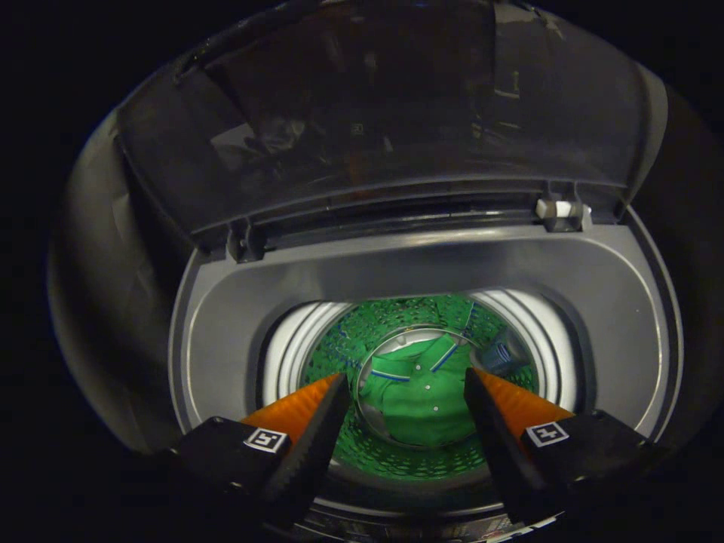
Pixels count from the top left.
pixel (286, 415) camera depth ... 0.10 m
dist pixel (308, 430) to pixel (558, 418) ... 0.11 m
pixel (558, 418) camera depth ... 0.06 m
pixel (504, 428) depth estimate ... 0.07 m
dist pixel (286, 415) to pixel (504, 428) ... 0.10 m
pixel (308, 430) depth from viewpoint ... 0.08 m
